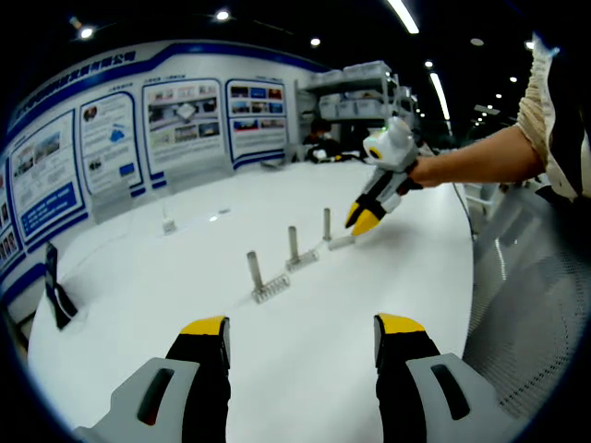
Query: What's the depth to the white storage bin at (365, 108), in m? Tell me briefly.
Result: Somewhere near 2.077 m.
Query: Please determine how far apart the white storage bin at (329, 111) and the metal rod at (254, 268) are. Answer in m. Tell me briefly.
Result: About 2.849 m apart.
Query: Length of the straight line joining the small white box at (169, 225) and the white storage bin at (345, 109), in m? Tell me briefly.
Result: I get 2.622 m.
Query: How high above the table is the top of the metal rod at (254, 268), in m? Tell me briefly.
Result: It reaches 0.057 m.
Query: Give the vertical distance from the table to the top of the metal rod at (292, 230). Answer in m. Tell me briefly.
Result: It reaches 0.057 m.
